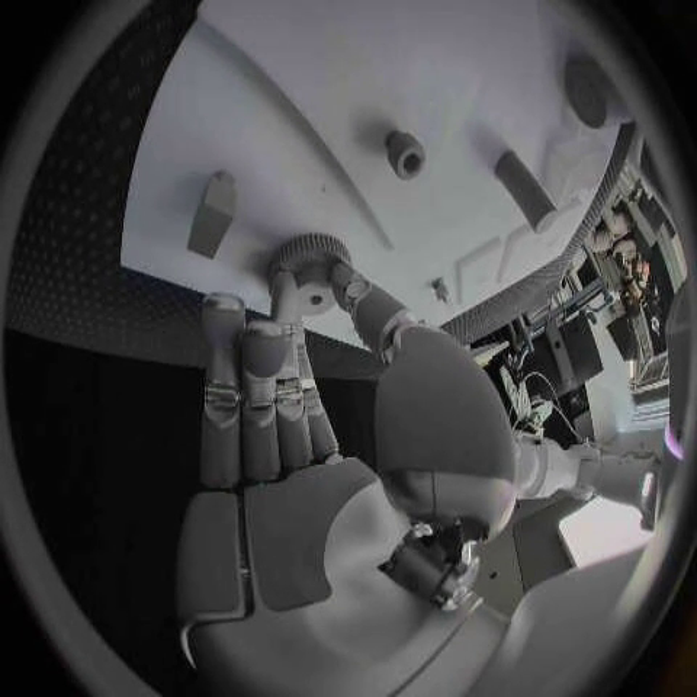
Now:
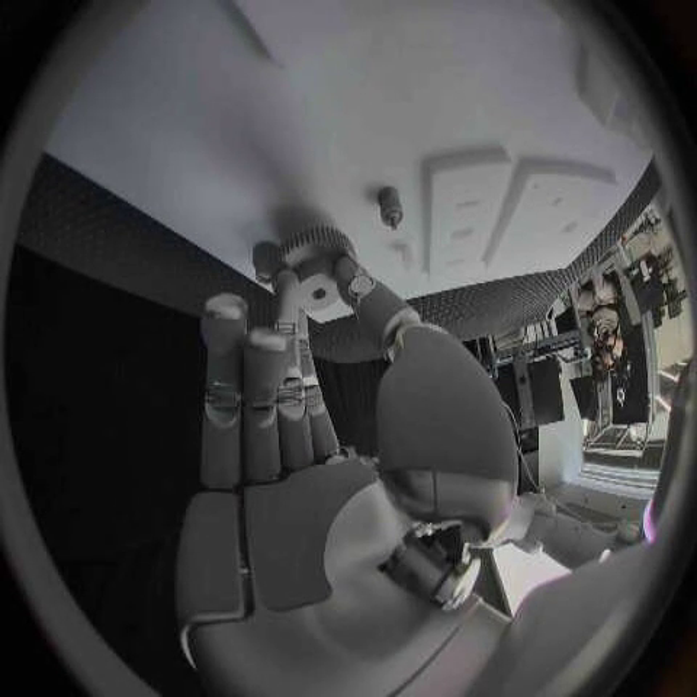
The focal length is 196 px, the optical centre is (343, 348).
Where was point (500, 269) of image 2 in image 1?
[509, 281]
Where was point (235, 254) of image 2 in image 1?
[343, 332]
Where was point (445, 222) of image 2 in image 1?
[469, 280]
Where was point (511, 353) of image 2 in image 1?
[542, 322]
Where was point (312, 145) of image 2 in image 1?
[403, 275]
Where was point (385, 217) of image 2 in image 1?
[439, 296]
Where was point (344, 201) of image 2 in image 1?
[414, 291]
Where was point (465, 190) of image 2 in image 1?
[479, 264]
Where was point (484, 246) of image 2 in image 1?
[495, 277]
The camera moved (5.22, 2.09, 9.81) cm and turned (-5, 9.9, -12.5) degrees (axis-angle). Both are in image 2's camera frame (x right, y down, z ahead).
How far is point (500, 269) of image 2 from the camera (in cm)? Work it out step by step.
Match in image 1: (509, 281)
Lens distortion: too large to triangulate
Depth ≈ 18.1 cm
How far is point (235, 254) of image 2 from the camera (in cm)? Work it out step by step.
Match in image 1: (343, 332)
Lens distortion: too large to triangulate
Depth ≈ 13.9 cm
